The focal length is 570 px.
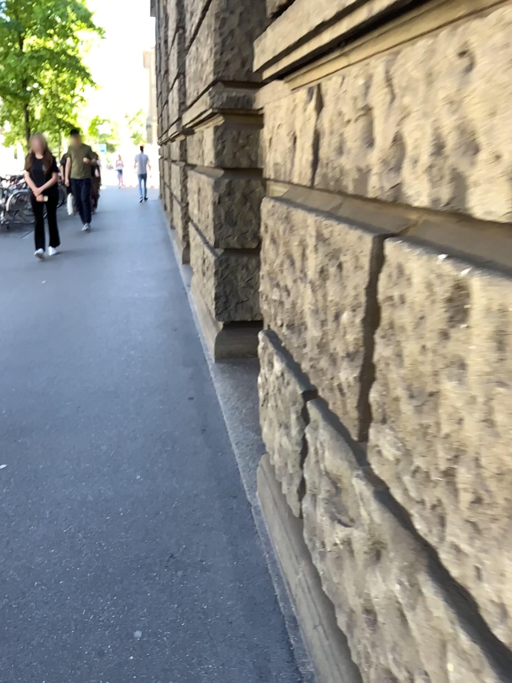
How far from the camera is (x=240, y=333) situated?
400 centimetres

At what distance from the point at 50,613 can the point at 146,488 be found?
2.45 ft

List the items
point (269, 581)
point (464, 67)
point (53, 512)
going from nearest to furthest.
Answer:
1. point (464, 67)
2. point (269, 581)
3. point (53, 512)

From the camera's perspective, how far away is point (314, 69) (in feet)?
4.90

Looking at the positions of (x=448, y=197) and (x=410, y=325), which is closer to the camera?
(x=448, y=197)

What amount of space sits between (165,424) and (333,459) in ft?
6.18

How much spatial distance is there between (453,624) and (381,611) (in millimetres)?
305

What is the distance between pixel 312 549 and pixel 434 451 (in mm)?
886

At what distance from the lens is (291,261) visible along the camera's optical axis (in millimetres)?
1727

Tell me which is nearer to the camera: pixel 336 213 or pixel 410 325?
pixel 410 325

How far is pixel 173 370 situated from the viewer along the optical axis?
392cm

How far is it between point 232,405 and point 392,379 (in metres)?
2.38

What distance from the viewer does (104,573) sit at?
1994 mm

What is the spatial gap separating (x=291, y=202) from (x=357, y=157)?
0.66 m

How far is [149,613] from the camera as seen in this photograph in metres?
1.82

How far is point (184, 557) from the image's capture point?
208 centimetres

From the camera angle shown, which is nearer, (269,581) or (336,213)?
(336,213)

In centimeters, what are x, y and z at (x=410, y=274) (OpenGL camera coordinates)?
(25, 10, -91)

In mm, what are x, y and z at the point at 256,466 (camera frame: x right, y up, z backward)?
(-5, -573, -2572)

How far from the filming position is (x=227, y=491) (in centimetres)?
250

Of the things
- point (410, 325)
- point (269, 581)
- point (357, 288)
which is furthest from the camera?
point (269, 581)

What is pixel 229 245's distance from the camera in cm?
387

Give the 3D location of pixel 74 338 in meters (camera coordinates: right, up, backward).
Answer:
(-1.45, 0.01, -4.56)
